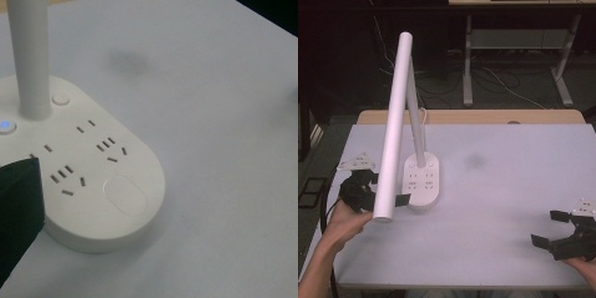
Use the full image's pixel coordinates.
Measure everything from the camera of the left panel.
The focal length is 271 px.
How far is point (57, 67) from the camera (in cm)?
30.6
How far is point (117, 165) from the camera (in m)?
0.209
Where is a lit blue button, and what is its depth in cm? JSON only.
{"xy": [4, 127], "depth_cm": 20.2}
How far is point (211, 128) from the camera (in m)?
0.309
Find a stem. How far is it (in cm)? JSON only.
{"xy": [29, 56], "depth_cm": 17.2}
